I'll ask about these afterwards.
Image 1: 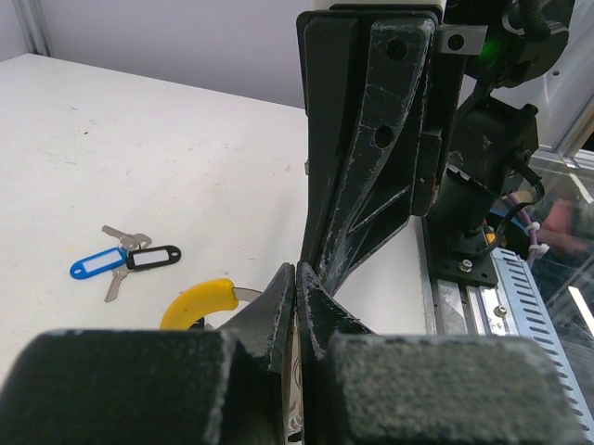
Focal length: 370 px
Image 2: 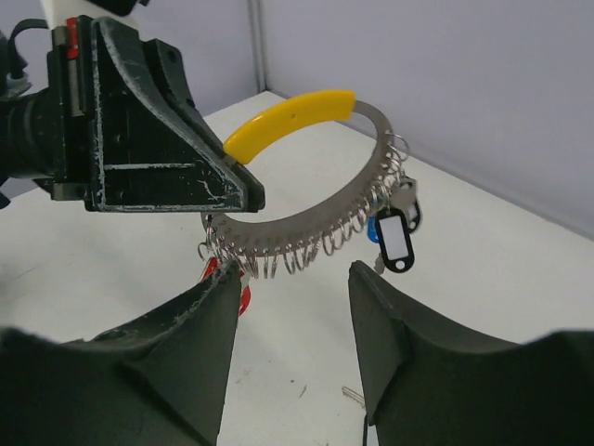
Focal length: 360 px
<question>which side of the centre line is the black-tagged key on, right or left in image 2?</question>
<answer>Right.</answer>
